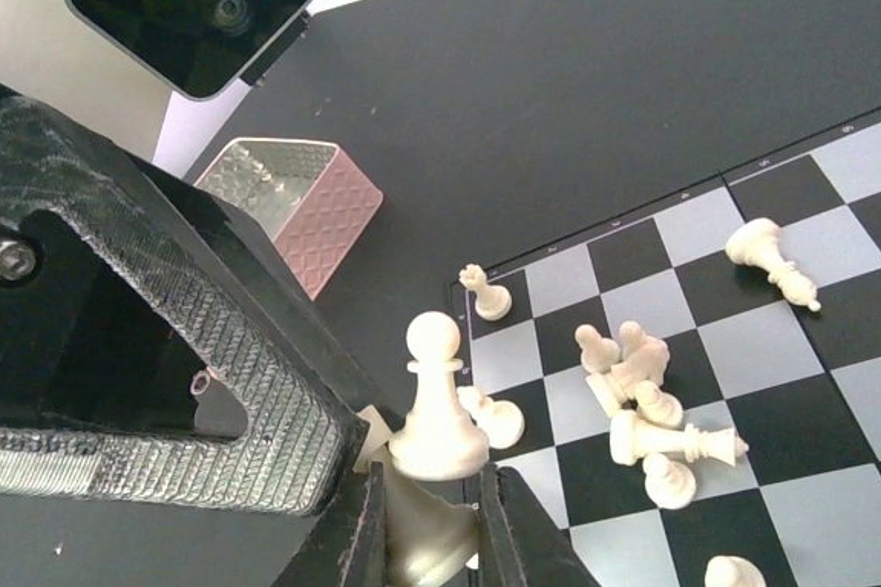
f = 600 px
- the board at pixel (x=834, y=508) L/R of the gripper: right
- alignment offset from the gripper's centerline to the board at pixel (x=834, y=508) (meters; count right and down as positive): 0.119, 0.060
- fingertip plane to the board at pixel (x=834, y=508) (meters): 0.059
